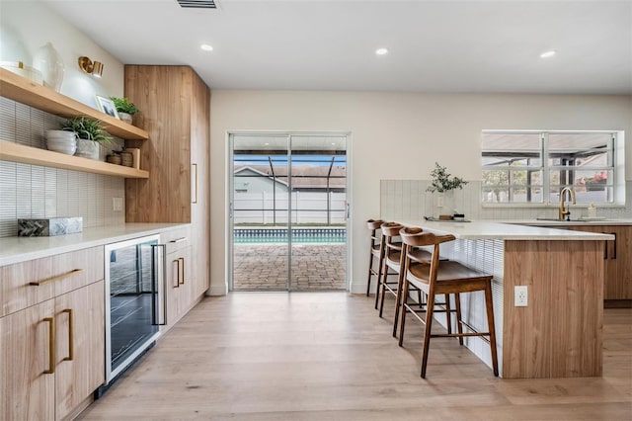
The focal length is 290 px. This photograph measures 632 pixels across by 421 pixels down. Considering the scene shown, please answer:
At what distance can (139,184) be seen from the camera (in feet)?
9.82

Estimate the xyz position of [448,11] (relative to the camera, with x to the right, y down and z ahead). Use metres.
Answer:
(0.97, -1.45, 2.14)

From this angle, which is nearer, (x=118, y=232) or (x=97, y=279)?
(x=97, y=279)

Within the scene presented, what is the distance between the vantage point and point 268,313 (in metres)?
2.97

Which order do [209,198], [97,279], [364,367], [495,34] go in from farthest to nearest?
[209,198]
[495,34]
[364,367]
[97,279]

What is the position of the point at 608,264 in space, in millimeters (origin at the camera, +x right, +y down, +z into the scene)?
(3144, 578, 3160)

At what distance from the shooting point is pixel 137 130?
277 centimetres

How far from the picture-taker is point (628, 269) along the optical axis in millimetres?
3160

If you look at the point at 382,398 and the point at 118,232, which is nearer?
the point at 382,398

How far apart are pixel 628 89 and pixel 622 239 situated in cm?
191

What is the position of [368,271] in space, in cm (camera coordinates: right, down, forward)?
(65, 74, 360)

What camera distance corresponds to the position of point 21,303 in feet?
3.85

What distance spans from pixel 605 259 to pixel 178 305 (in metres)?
4.37

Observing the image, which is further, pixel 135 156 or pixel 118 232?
pixel 135 156

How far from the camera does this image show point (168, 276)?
243 centimetres

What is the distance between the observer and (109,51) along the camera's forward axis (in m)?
2.76

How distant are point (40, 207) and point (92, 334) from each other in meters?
1.11

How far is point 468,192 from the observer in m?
3.76

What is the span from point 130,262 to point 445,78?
352cm

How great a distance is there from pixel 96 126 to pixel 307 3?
72.5 inches

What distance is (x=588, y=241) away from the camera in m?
1.87

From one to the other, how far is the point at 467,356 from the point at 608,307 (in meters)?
2.36

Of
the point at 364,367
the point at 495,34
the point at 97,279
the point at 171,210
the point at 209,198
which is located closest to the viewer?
the point at 97,279
